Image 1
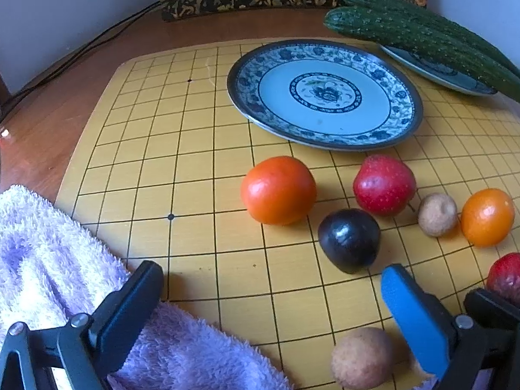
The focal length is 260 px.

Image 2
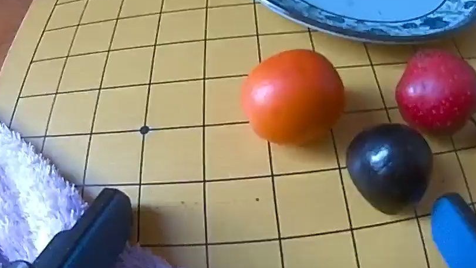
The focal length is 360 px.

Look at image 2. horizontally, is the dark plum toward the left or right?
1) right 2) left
1
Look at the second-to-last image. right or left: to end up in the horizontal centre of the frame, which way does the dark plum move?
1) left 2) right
1
